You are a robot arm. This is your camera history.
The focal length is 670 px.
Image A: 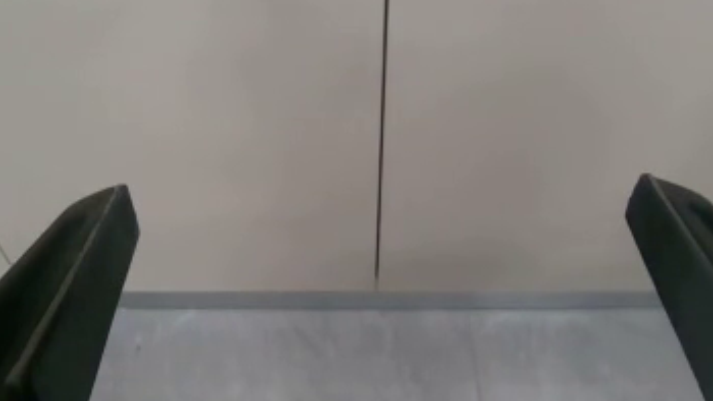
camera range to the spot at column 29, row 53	485 millimetres.
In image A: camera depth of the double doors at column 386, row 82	524 millimetres.
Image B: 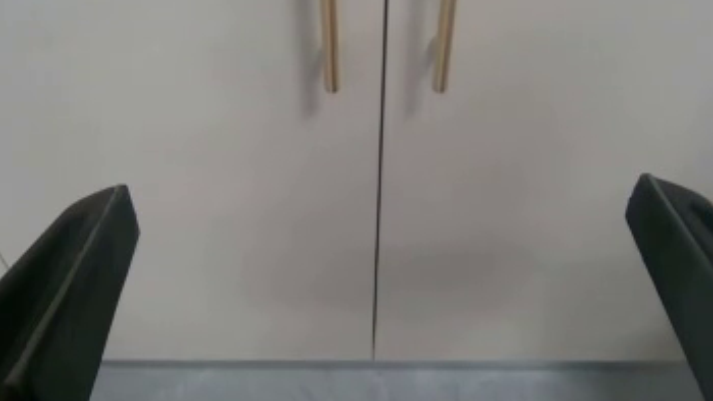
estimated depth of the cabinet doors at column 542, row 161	584 millimetres.
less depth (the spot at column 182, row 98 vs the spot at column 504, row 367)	The spot at column 182, row 98.
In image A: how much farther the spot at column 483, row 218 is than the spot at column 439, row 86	119 millimetres.
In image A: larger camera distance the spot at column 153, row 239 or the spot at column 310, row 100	The spot at column 153, row 239.
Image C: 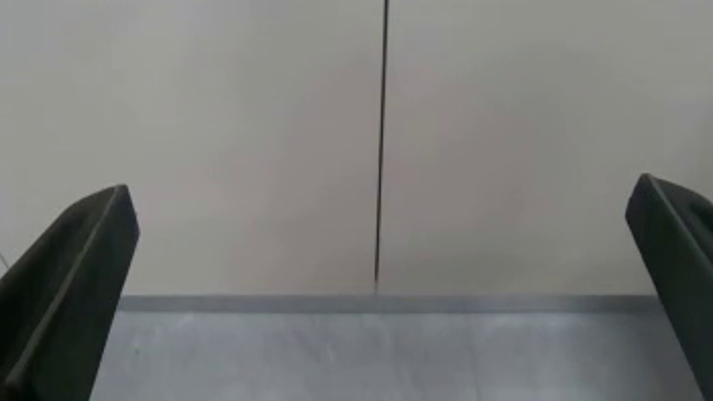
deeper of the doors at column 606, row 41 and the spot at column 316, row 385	The spot at column 316, row 385.
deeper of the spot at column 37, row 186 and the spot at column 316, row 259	The spot at column 316, row 259.
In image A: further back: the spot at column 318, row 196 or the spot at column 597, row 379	The spot at column 597, row 379.
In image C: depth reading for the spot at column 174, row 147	552 millimetres.
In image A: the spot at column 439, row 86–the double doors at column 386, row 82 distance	42 millimetres.
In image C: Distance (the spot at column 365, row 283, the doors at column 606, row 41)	339 millimetres.
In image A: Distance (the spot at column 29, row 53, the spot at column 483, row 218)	417 millimetres.
